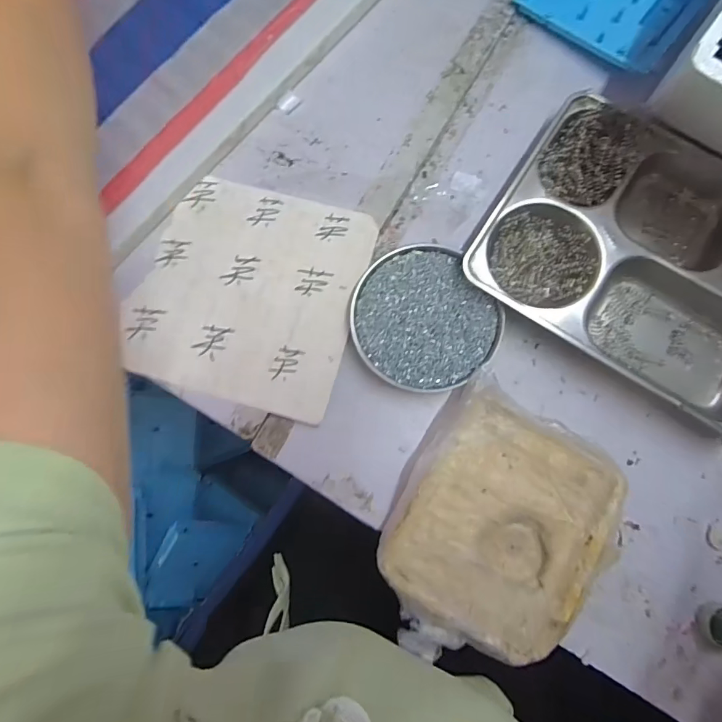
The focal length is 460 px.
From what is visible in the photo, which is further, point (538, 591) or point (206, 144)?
point (206, 144)

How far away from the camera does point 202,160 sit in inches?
17.97

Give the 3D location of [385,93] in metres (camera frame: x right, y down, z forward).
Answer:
(0.026, -0.280, 0.462)

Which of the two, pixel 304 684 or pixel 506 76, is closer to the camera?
pixel 304 684

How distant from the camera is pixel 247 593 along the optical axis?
1.687 ft

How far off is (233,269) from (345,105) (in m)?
0.21

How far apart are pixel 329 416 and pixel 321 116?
0.31 meters

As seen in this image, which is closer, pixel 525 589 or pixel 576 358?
pixel 525 589

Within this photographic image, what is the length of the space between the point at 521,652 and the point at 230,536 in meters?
0.53

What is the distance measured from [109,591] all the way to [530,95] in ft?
1.75

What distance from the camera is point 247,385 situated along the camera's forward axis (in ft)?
1.42

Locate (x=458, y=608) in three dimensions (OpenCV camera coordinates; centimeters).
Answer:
(7.8, 20.0, 38.0)

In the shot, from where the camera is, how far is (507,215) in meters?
0.41

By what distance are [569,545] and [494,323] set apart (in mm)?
194

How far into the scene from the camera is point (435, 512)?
1.282 ft

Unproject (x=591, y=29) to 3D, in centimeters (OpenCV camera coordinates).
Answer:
(23.2, -33.6, 44.2)

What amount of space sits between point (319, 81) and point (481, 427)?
1.273 feet

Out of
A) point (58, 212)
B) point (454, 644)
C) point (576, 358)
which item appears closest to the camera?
point (58, 212)

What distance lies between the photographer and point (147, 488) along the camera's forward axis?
74.2 cm

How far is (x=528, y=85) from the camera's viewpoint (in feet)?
1.51

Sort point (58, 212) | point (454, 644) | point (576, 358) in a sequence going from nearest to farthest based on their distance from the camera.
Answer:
point (58, 212) < point (454, 644) < point (576, 358)

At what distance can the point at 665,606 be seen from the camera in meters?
0.40

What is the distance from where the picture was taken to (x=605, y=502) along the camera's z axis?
386 millimetres
